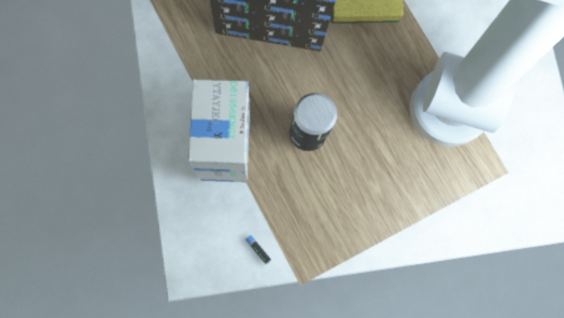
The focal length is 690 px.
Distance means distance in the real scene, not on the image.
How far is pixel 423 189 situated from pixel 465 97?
175mm

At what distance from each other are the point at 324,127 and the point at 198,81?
0.166 m

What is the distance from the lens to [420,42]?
1.010 m

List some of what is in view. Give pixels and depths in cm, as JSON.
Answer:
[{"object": "can", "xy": [312, 121], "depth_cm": 85.0}]

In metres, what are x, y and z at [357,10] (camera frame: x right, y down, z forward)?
(0.107, -0.211, 0.983)

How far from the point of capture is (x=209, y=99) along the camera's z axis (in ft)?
2.605

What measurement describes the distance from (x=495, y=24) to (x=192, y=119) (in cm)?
34.3

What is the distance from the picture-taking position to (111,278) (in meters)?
1.624

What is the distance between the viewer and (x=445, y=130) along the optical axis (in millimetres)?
956

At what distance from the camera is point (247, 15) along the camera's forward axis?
905mm

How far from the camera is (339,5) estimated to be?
3.225ft

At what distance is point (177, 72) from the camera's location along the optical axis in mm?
991

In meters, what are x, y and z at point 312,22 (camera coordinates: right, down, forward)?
(0.039, -0.176, 0.889)

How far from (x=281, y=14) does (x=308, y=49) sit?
12.8cm

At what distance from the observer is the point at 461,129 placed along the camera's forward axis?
957 mm
